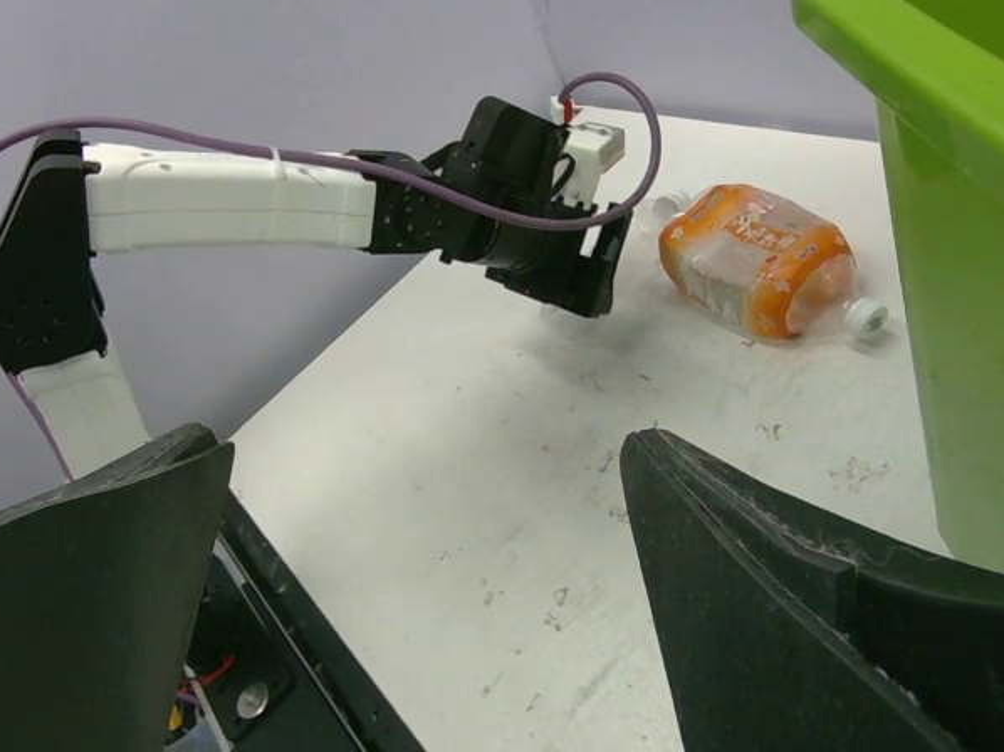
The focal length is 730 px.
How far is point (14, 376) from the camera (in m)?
0.441
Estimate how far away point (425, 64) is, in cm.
91.1
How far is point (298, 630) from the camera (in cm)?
64.3
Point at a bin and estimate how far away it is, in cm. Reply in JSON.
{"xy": [979, 121], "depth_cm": 17.0}
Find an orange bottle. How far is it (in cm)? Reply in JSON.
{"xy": [756, 257], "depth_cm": 60.8}
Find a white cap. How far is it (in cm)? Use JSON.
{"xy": [865, 316], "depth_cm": 55.4}
